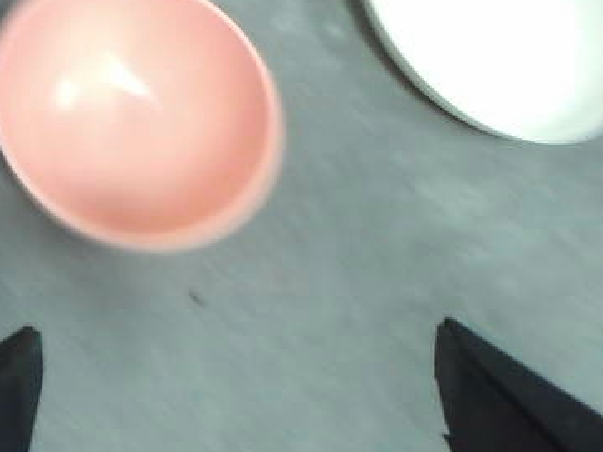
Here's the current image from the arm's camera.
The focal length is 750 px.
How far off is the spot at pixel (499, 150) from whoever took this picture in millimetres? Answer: 452 mm.
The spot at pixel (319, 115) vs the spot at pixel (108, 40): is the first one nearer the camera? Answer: No.
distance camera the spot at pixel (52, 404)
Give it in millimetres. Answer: 308 mm.
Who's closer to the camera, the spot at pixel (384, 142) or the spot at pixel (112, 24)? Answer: The spot at pixel (112, 24).
